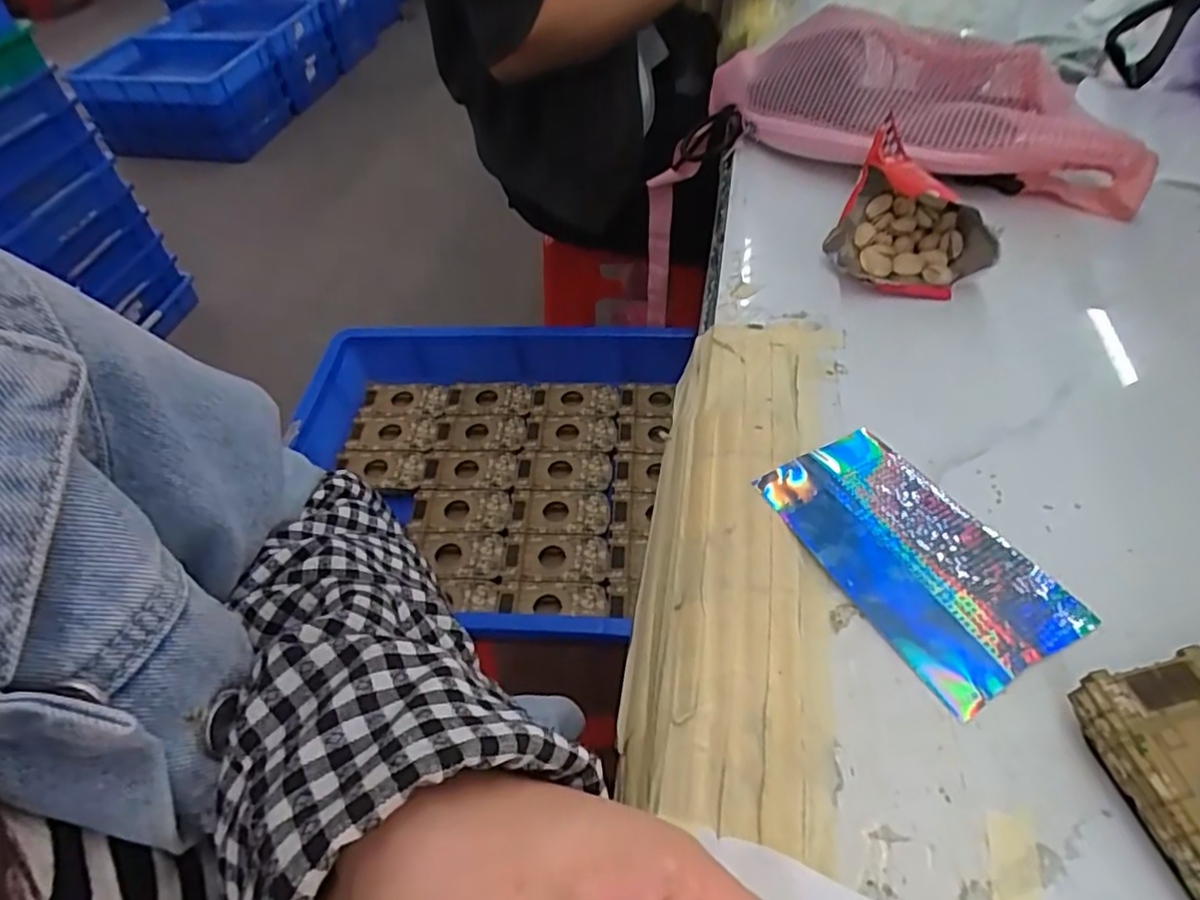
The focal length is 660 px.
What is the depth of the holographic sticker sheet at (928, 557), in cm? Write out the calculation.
Edge pixels: (825, 444), (1030, 667)
Physical size ~ 13.2 cm
Apparent size = sqrt((1030 - 825)**2 + (667 - 444)**2) = 303 px
Distance = focal length * physical size / apparent size = 660 * 13.2 / 303 = 28.8 cm
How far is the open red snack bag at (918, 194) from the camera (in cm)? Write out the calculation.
Edge pixels: (877, 129), (996, 262)
Physical size ~ 11.0 cm
Apparent size = sqrt((996 - 877)**2 + (262 - 129)**2) = 178 px
Distance = focal length * physical size / apparent size = 660 * 11.0 / 178 = 40.8 cm
